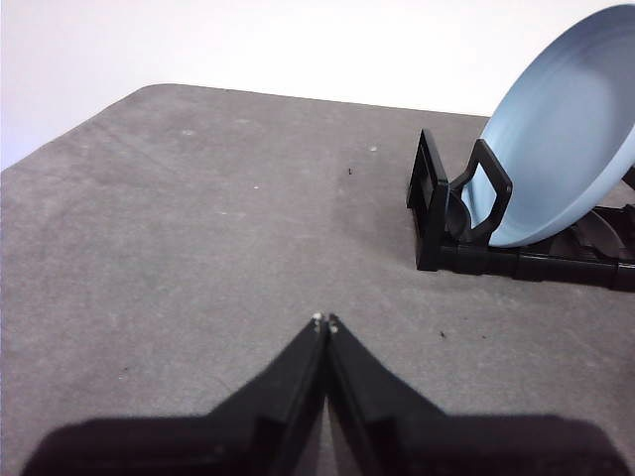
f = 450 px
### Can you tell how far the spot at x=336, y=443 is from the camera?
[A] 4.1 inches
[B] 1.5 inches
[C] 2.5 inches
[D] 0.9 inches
A

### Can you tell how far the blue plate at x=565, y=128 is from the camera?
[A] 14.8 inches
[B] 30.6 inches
A

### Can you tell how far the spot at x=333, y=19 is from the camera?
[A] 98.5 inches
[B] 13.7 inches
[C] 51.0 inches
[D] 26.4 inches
D

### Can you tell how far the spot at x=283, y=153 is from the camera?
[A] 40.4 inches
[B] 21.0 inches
B

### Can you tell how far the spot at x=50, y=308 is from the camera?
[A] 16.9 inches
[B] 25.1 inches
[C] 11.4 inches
C

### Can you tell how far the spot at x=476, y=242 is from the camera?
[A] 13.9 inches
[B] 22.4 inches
A

